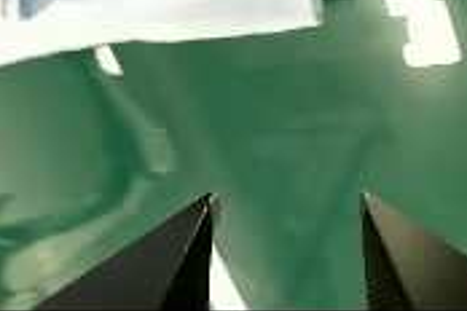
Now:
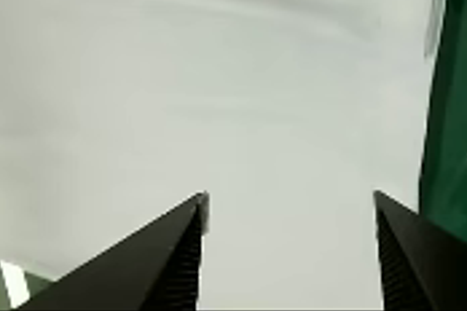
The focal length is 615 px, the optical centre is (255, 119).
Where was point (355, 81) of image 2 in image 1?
out of view
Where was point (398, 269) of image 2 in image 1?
on the gripper
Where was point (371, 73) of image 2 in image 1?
out of view
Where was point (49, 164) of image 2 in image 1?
out of view
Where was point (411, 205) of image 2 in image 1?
out of view
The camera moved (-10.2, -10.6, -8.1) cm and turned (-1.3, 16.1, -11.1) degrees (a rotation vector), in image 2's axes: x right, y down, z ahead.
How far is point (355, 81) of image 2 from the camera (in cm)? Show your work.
In image 1: out of view, so can't triangulate
Estimated depth ≈ 26.6 cm
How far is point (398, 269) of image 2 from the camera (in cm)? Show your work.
In image 1: it moves with the camera, so can't triangulate
Estimated depth ≈ 13.9 cm
